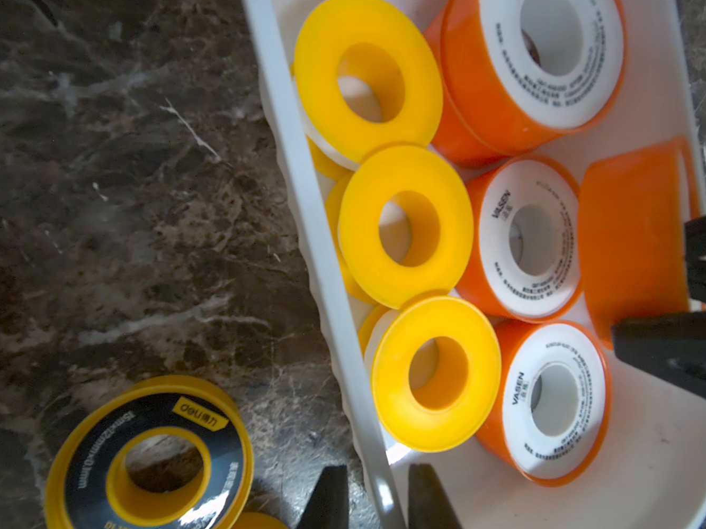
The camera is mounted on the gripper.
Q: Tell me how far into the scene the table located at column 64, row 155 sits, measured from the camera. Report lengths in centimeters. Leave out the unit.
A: 12.4
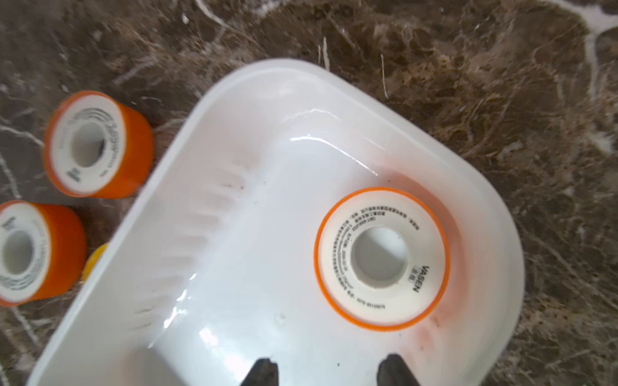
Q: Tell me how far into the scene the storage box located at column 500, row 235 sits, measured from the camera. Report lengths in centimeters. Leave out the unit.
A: 10.9
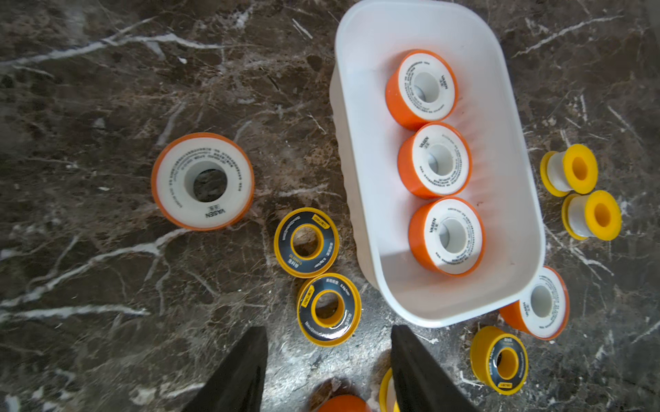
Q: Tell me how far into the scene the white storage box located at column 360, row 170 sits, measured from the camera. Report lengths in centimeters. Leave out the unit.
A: 16.5
